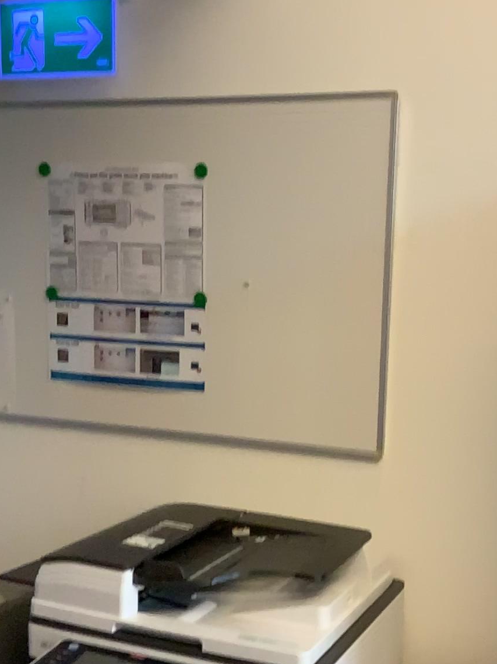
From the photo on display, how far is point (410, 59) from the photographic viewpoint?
6.13 feet

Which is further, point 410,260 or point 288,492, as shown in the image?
point 288,492

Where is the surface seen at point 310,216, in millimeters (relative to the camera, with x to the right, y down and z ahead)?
(130, -240, 1965)

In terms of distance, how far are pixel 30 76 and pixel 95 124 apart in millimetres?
197

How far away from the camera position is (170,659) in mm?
1583

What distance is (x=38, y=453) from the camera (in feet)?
7.59

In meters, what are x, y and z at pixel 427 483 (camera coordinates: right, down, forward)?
(0.38, 0.32, 1.92)

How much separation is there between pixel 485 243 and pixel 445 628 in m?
0.81

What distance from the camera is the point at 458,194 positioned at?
6.07 feet

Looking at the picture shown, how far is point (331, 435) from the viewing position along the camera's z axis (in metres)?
1.99

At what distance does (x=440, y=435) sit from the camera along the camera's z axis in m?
1.90

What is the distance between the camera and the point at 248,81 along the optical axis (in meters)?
2.01

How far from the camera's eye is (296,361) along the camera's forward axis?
201 cm

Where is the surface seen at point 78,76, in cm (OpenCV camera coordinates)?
(-38, -57, 216)

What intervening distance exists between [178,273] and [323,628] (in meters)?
0.87

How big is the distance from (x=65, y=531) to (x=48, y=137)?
94cm

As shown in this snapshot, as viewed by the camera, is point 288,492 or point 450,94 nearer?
point 450,94

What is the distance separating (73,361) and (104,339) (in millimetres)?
104

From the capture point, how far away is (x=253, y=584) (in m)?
1.72

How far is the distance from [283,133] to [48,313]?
0.72 metres
